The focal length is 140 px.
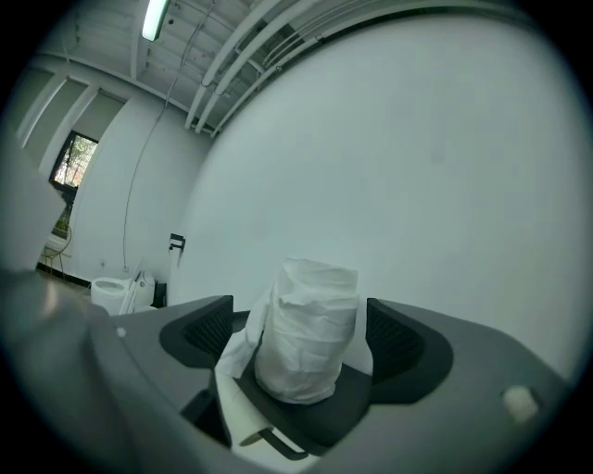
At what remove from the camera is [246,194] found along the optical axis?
361mm

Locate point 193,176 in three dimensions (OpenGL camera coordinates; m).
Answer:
(-1.532, 0.841, -1.704)

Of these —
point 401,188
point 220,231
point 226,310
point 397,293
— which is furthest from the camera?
point 220,231

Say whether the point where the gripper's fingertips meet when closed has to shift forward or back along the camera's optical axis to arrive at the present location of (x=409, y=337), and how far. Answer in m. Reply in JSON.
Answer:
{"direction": "back", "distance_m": 0.068}

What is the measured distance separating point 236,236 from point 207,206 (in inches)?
18.11

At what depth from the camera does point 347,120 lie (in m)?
0.210

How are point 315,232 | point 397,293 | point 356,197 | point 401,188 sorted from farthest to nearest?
1. point 315,232
2. point 356,197
3. point 401,188
4. point 397,293

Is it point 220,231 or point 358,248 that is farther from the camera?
point 220,231

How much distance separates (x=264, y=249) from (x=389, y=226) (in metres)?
0.198

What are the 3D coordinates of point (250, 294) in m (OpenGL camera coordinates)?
(-0.086, -0.114, -0.239)

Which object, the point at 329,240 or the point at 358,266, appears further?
the point at 329,240

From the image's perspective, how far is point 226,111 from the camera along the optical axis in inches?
57.66

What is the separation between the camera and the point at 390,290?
116 mm

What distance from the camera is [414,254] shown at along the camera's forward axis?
111 millimetres

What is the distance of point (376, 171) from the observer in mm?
157

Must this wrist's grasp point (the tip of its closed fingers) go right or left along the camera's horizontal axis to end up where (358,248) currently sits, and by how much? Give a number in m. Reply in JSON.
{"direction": "right", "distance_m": 0.075}

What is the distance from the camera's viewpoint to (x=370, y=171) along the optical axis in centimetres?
16.2

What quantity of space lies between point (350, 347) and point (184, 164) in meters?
2.511

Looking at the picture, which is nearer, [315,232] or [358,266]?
[358,266]

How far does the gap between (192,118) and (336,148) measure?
2.364 metres

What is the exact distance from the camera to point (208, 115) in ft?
4.654

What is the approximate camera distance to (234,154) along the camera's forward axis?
604 millimetres

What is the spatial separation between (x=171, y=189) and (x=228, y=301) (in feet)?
7.588

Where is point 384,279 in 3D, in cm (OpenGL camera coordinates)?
(8.7, -4.6, -12.2)

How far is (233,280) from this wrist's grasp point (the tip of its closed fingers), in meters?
0.235

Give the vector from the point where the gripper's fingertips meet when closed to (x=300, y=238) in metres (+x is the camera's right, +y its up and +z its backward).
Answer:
(0.012, 0.046, -0.097)

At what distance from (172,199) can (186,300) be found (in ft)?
5.756
